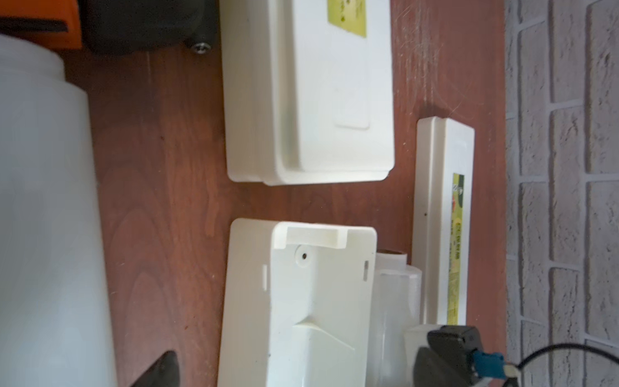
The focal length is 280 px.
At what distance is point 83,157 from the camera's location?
121 millimetres

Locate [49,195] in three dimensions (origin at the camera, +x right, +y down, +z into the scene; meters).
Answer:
(-0.103, 0.001, 0.107)

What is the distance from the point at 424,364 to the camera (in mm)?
87

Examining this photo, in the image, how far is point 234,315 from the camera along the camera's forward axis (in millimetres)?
183

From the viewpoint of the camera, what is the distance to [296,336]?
0.235 meters

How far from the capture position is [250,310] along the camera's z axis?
172 millimetres

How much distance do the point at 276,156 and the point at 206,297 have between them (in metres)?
0.110

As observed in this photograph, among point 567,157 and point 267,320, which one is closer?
point 267,320

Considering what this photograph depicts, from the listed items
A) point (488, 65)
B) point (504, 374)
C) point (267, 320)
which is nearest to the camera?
point (267, 320)

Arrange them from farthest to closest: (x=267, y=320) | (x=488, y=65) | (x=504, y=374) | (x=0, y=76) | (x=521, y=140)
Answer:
(x=521, y=140)
(x=488, y=65)
(x=504, y=374)
(x=267, y=320)
(x=0, y=76)

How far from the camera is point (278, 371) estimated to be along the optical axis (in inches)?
8.78

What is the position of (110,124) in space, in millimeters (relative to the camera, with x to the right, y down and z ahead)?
(-115, -37, 158)

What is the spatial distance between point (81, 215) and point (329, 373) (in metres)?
0.201

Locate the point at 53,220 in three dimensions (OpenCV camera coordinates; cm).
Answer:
(-10.2, 1.0, 10.7)

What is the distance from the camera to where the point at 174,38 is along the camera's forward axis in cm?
14.0

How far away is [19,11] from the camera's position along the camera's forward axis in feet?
0.319

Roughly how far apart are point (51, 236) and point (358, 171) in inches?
5.79

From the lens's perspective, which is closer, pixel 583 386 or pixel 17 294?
pixel 17 294

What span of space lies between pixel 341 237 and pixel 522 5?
1.977 feet

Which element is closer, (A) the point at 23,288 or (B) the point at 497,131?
(A) the point at 23,288

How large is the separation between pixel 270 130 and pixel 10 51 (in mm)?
104

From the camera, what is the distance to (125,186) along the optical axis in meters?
0.163

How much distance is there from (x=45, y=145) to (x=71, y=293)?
0.057m
